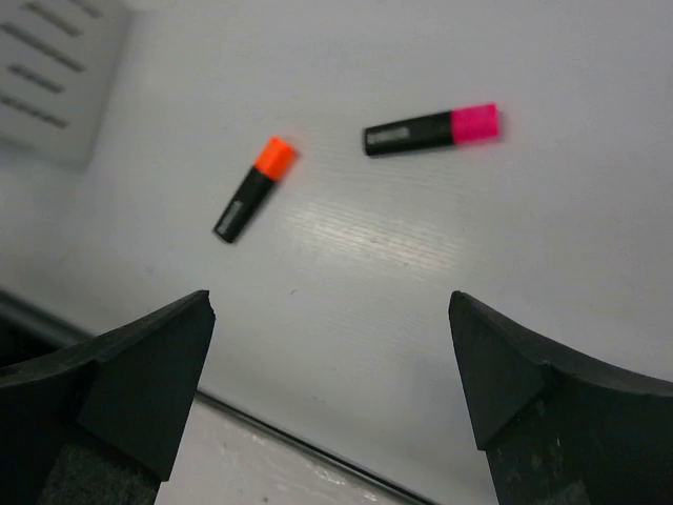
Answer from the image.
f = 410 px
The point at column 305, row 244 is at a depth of 0.355 metres.
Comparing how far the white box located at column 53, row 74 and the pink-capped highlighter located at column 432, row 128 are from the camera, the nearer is the pink-capped highlighter.
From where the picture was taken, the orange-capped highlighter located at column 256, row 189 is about 0.364 metres away.
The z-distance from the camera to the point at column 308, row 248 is 0.354 metres.
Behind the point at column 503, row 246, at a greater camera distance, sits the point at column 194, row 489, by 0.058 metres.
